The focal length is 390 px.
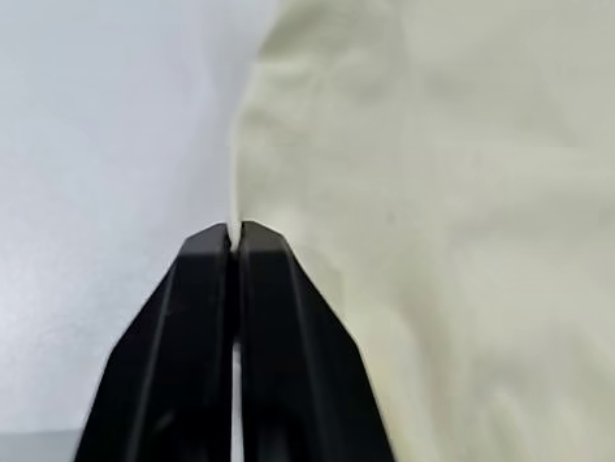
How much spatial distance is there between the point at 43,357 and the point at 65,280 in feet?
0.07

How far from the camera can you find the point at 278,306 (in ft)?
0.21

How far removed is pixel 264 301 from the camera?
6.5cm

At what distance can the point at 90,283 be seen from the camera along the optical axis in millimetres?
114

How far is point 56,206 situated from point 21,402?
57 mm

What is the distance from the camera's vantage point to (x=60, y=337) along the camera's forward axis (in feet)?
0.36

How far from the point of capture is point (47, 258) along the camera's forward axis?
112 mm

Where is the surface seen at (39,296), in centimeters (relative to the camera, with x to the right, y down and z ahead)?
(-7.9, 1.9, 10.9)

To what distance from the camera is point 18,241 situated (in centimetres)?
11.1

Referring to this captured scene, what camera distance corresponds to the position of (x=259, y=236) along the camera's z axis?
0.08 m

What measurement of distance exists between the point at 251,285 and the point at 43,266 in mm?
83

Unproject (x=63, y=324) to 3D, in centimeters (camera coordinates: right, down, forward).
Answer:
(-7.2, 2.8, 10.9)

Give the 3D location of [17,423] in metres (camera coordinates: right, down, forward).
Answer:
(-0.079, 0.053, 0.100)

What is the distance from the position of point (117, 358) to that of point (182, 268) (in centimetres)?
1.8

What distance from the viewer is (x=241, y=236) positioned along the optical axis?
0.08 metres

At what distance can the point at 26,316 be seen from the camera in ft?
0.35

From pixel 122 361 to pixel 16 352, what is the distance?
7.2 cm
